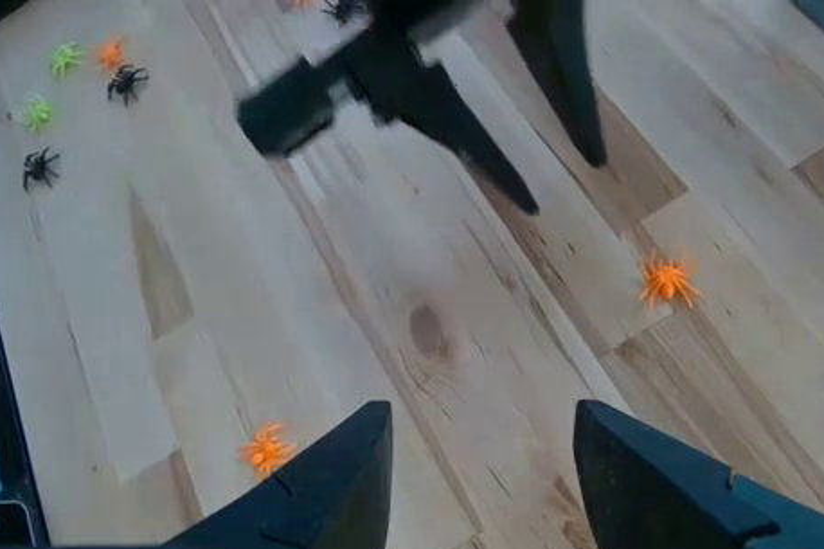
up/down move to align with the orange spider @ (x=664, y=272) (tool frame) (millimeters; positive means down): 22
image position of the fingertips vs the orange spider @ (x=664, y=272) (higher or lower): lower
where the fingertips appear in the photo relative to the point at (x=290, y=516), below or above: above
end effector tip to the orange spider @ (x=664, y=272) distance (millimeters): 213
